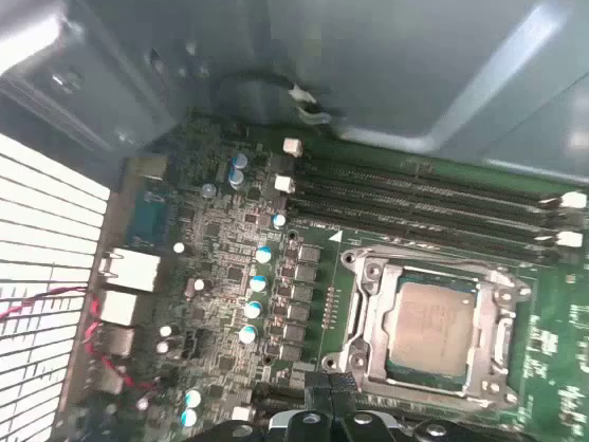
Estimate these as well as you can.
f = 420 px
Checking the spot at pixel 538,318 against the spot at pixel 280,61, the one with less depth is the spot at pixel 280,61.
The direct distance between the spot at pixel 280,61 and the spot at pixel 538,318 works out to 18.7 centimeters.
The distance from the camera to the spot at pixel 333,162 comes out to 23.3 centimeters.
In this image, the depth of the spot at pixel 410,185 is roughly 23.0 centimeters.
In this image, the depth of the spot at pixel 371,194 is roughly 23.0 centimeters.
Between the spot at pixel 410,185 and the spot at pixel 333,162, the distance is 4.5 centimeters.
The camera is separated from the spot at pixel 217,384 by 21.8 centimeters.
